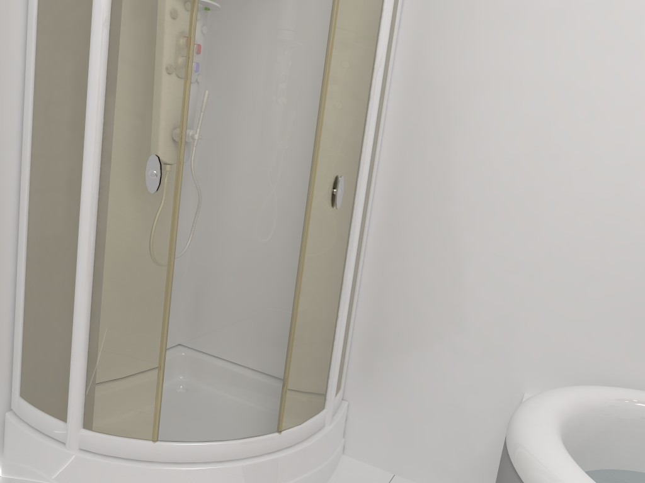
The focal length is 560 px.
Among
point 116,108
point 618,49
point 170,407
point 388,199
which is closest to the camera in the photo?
point 116,108

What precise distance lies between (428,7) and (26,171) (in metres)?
1.47

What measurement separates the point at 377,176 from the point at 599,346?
0.98m

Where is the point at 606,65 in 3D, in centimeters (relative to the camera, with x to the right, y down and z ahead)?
(91, -56, 179)

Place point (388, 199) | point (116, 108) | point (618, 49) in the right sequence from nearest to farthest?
point (116, 108) < point (618, 49) < point (388, 199)

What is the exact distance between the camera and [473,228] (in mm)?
2025

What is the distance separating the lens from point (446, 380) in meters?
2.12

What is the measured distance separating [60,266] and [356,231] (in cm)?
96

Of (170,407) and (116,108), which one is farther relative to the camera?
(170,407)

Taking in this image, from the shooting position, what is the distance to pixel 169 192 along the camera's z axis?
1.58 m

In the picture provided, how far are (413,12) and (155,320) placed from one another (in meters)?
1.41

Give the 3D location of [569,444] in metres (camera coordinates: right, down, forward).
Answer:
(0.68, 0.56, 1.54)

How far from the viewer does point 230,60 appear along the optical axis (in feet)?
7.82

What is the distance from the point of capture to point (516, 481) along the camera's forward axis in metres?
1.29

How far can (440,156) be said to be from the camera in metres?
2.05

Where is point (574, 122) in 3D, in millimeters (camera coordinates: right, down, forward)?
(832, -393, 1847)

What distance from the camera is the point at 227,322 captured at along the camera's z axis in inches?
99.5

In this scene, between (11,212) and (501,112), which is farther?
(501,112)

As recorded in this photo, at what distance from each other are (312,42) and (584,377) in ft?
5.24

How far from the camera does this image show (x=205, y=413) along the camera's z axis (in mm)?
2315

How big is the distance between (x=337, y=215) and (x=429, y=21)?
0.80 metres

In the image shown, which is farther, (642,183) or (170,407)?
(170,407)

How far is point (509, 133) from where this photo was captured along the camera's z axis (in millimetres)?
1940
